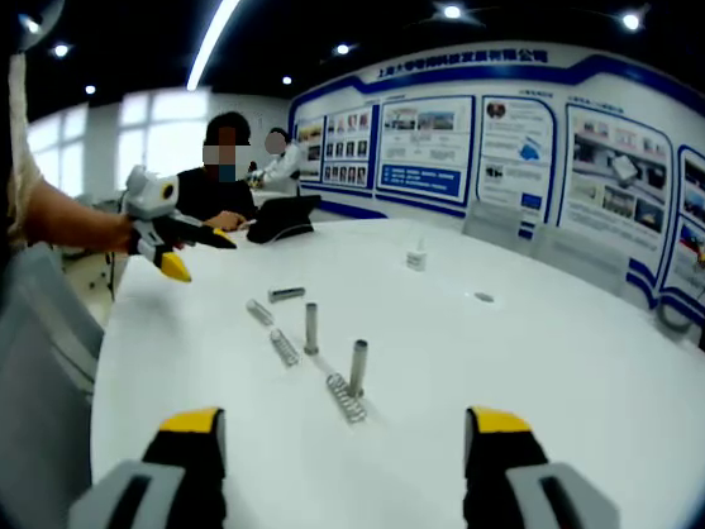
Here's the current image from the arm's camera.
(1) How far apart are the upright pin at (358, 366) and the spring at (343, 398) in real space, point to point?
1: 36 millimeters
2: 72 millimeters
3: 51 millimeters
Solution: 1: 36 millimeters
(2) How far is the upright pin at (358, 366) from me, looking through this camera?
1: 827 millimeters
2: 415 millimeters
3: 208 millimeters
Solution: 3: 208 millimeters
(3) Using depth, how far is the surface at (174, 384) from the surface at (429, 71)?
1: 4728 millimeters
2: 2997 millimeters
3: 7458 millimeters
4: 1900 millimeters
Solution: 2: 2997 millimeters
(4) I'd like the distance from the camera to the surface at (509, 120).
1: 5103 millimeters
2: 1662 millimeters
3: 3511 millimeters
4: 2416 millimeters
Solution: 2: 1662 millimeters
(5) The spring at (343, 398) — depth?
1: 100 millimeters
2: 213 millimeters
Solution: 2: 213 millimeters
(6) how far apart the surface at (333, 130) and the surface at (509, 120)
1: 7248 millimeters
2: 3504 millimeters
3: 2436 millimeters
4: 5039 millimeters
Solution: 3: 2436 millimeters
